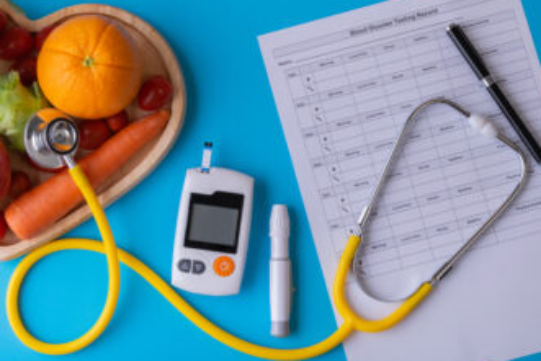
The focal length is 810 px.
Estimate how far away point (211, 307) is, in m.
0.652
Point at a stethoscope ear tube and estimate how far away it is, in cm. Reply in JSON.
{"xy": [383, 178], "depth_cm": 64.1}
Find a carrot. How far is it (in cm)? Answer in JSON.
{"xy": [92, 167], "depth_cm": 63.6}
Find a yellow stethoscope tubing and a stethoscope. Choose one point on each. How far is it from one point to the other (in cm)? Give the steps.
Yellow stethoscope tubing: pixel (177, 299), depth ≈ 64.5 cm
Stethoscope: pixel (61, 152), depth ≈ 59.4 cm
Difference in the image plane ≈ 14.5 cm
Depth difference = 64.5 − 59.4 = 5.1 cm
Distance = √(difference in the image plane² + depth difference²) = √(14.5² + 5.1²) = 15.4 cm
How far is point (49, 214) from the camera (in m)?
0.636
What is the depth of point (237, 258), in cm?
63.9
